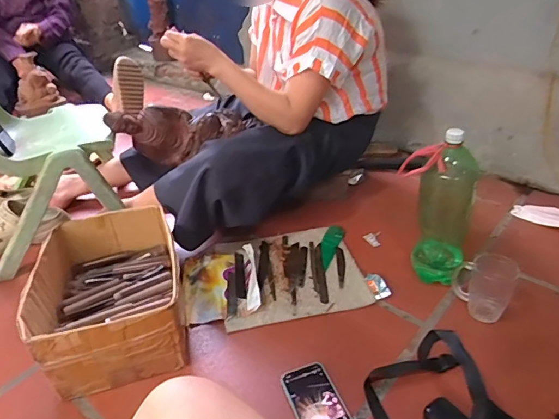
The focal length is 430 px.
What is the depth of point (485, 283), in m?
0.800
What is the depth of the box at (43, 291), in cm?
82.5
